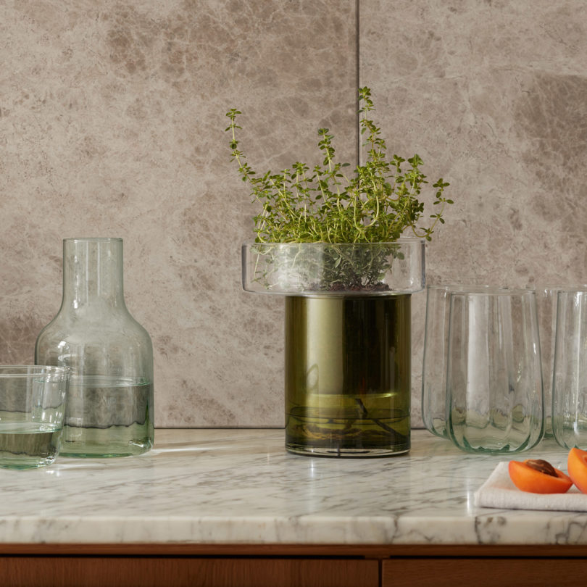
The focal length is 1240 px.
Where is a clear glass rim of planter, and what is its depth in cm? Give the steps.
Position in the image: (334, 267)
Edge pixels: (243, 269), (424, 267)
Apparent size = √((424 − 243)² + (269 − 267)²) = 181 px
True size ≈ 14.1 cm
Depth = focal length × true size / apparent size = 1240 × 14.1 / 181 = 96.6 cm
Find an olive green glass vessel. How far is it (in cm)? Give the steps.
Position in the image: (343, 340)
Edge pixels: (332, 245), (358, 456)
Apparent size = √((358 − 332)² + (456 − 245)²) = 213 px
True size ≈ 16.7 cm
Depth = focal length × true size / apparent size = 1240 × 16.7 / 213 = 97.2 cm
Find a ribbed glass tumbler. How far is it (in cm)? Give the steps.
Position in the image: (494, 372)
Edge pixels: (493, 290), (496, 453)
Apparent size = √((496 − 493)² + (453 − 290)²) = 163 px
True size ≈ 12.7 cm
Depth = focal length × true size / apparent size = 1240 × 12.7 / 163 = 96.6 cm
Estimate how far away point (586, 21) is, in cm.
112.3
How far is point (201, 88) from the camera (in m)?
1.131
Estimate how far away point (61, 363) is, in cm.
98.4
